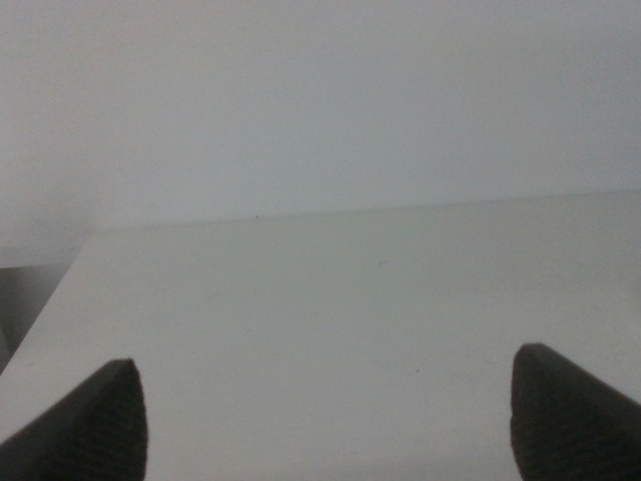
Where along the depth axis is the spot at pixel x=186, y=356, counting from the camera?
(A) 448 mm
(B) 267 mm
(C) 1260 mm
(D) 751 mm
A
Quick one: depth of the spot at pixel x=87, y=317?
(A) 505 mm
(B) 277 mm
A
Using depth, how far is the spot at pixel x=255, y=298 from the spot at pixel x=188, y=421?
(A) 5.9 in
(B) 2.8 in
A
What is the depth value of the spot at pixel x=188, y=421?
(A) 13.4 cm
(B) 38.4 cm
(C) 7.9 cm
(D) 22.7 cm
B
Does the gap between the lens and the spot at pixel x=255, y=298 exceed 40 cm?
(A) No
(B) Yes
B
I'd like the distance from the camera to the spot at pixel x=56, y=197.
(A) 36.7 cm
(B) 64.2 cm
B
